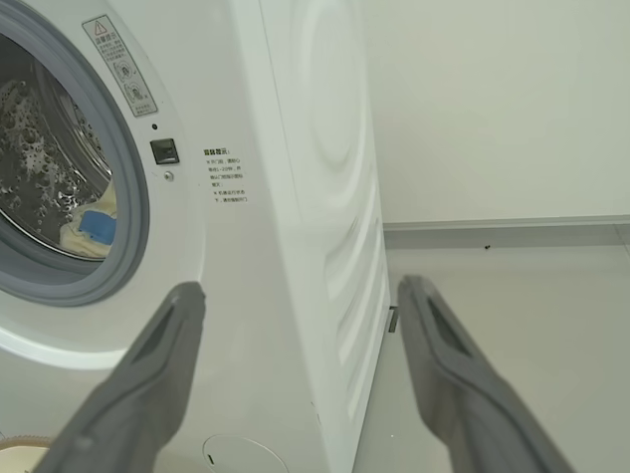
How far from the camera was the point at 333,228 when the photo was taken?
0.524m

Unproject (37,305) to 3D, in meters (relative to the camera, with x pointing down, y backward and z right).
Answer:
(0.078, -0.547, -0.315)

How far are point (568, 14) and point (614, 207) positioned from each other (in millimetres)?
378

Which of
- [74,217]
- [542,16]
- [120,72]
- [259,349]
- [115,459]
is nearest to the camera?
[115,459]

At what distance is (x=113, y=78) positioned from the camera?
37.6 centimetres

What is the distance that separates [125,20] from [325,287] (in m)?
0.295

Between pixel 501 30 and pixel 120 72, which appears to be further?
pixel 501 30

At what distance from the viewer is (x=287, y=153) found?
0.399 meters

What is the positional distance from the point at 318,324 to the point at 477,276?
590mm

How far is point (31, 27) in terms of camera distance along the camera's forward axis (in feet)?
1.210

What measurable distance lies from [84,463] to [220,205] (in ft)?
1.084

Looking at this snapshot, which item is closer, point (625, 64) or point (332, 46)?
point (332, 46)

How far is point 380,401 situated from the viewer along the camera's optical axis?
2.368 feet

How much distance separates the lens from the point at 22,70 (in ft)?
2.141

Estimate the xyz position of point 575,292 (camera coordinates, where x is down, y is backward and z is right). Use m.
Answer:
(0.099, -0.889, 0.465)

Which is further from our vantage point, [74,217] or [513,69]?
[513,69]

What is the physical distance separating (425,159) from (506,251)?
0.266 m

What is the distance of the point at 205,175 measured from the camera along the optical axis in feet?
1.237

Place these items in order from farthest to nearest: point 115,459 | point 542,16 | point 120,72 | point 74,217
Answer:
1. point 542,16
2. point 74,217
3. point 120,72
4. point 115,459

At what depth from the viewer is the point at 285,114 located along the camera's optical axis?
1.290 feet

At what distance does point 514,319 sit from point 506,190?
0.886 ft

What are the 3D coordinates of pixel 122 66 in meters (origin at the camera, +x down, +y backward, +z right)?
(-0.130, -0.368, -0.147)

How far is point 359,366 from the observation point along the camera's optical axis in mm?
651
